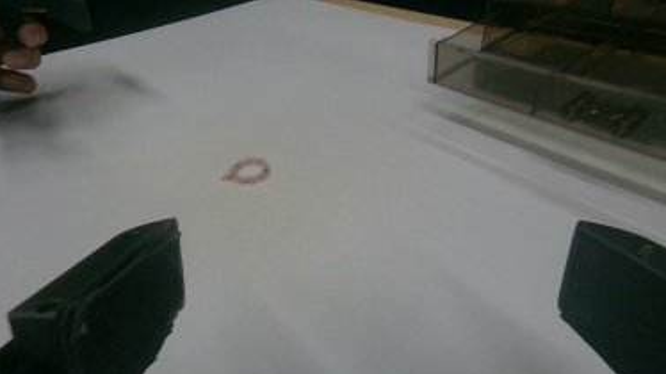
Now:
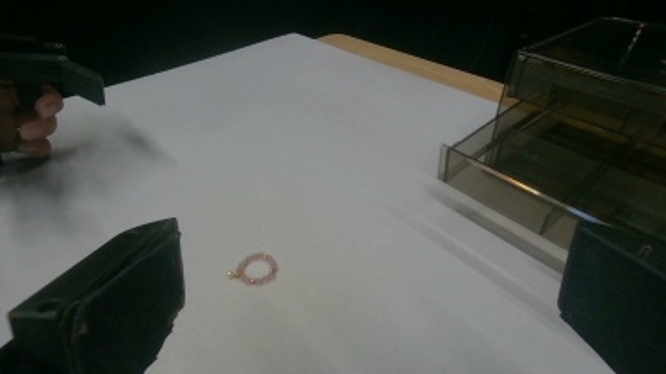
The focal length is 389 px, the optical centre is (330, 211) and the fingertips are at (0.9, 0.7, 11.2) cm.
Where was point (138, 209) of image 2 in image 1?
[129, 135]
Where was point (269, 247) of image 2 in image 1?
[261, 153]
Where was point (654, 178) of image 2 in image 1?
[644, 59]
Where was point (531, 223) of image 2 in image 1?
[522, 104]
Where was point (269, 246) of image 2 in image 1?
[261, 152]
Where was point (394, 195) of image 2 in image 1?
[385, 109]
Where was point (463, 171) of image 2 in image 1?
[455, 73]
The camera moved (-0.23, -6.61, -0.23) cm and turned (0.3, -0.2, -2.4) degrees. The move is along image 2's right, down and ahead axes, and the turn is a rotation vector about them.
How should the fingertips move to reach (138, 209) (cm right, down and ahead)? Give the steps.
In image 1: (129, 135)
Lens distortion: small
With the camera's turn undone = (129, 135) rotated by (-0.3, 0.2, 2.4) degrees = (134, 129)
Shift in y = 129 - 209 = -80 px
Pixels from centre = 129 - 211 = -82 px
Depth = (focal length * move down - pixels from centre * move ahead) / shift = (389 * (-6.61) - (-82) * (-0.23)) / (-80) = (-2571.29 - 18.86) / (-80) = -2590.15 / (-80) = 32.4 cm
Right of the camera ≈ -16.2 cm
Down from the camera ≈ -0.2 cm
Offset = (right, down, depth) - fingertips = (-16.2, -0.2, 32.4) - (0.9, 0.7, 11.2) = (-17.1, -0.9, 21.2) cm
Would the fingertips close on that exact spot? no
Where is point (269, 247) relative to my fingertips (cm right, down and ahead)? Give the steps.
In image 1: (261, 153)
Lens distortion: small
With the camera's turn undone = (261, 153) rotated by (-0.3, 0.2, 2.4) degrees = (265, 152)
Shift in y = 152 - 247 = -95 px
Pixels from centre = 152 - 211 = -59 px
Depth = (focal length * move down - pixels from centre * move ahead) / shift = (389 * (-6.61) - (-59) * (-0.23)) / (-95) = (-2571.29 - 13.57) / (-95) = -2584.86 / (-95) = 27.2 cm
Right of the camera = (x - centre x) * depth / focal length = (269 - 330) * 27.2 / 389 = -4.3 cm
Down from the camera = (y - centre y) * depth / focal length = (247 - 211) * 27.2 / 389 = 2.5 cm
Offset = (right, down, depth) - fingertips = (-4.3, 2.5, 27.2) - (0.9, 0.7, 11.2) = (-5.2, 1.8, 16.0) cm
Would the fingertips close on that exact spot? no
